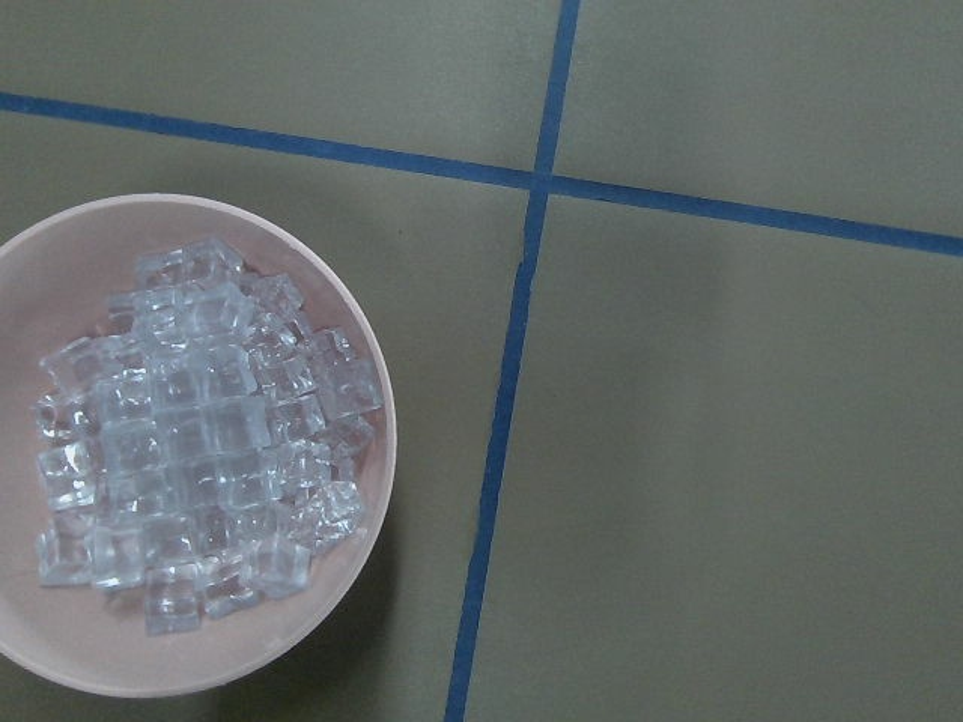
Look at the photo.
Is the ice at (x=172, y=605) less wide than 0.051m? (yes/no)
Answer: yes
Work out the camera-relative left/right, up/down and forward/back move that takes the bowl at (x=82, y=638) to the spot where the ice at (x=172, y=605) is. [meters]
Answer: right: 0.032, up: 0.008, forward: 0.017
